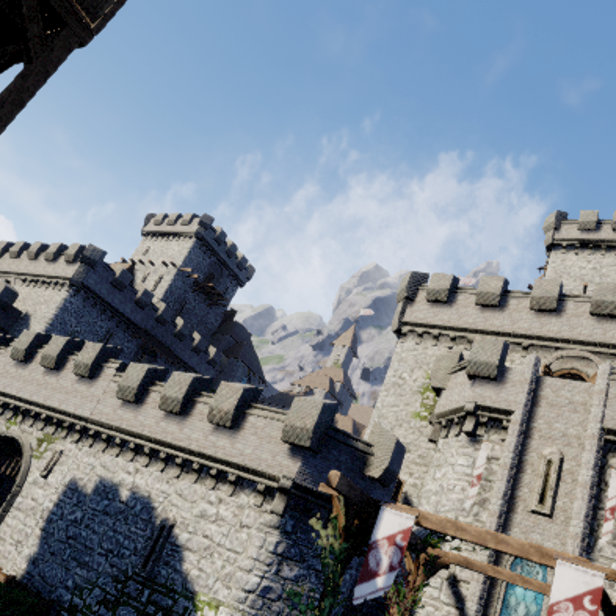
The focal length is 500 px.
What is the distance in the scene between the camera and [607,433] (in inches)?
712

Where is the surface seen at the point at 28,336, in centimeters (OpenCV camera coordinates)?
(-1602, 187, 3079)

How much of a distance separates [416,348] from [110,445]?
1682 cm

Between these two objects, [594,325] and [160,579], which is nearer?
[160,579]

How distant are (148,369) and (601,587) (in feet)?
69.2

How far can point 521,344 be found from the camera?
25847 millimetres

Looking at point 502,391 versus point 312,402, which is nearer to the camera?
point 312,402

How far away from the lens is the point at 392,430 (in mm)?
26321

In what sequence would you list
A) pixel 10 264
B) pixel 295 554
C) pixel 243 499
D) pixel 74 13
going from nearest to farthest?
pixel 74 13 → pixel 295 554 → pixel 243 499 → pixel 10 264

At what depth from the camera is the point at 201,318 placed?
6622cm

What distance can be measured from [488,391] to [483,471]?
138 inches

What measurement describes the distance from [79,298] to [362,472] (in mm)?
35939

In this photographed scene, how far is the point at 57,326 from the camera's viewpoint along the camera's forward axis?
148 ft

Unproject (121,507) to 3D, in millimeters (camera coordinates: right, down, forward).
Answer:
(-8006, 8743, 21810)

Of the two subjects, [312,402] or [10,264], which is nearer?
[312,402]

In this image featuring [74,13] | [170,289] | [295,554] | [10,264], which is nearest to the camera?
[74,13]

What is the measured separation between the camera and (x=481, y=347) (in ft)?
72.1

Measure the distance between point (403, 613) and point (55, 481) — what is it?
17880 mm

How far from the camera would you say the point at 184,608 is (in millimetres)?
17772

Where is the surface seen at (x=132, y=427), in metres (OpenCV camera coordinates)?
(-8.02, 5.65, 23.62)

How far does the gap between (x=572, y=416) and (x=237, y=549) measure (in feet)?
47.1

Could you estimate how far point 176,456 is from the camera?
21.8 m

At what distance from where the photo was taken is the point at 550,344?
24.9m
